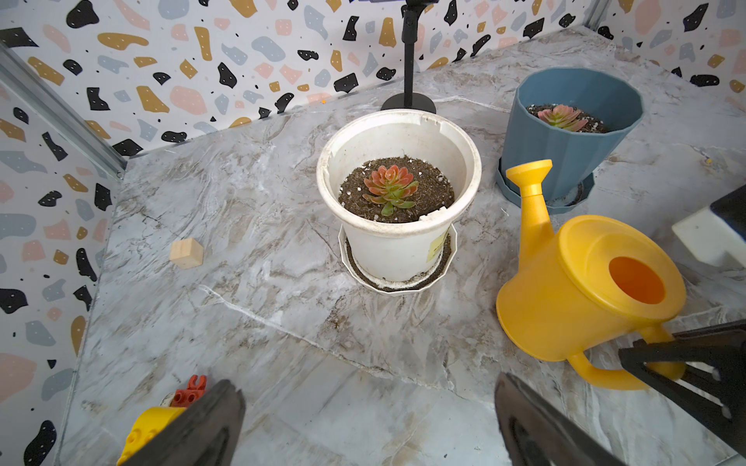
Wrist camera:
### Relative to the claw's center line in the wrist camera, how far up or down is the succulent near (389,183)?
1.2 cm up

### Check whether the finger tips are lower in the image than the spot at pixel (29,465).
no

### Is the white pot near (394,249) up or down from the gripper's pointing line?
down

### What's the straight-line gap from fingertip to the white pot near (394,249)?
18.3 cm

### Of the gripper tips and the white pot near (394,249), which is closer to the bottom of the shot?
the gripper tips

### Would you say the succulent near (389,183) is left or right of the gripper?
right

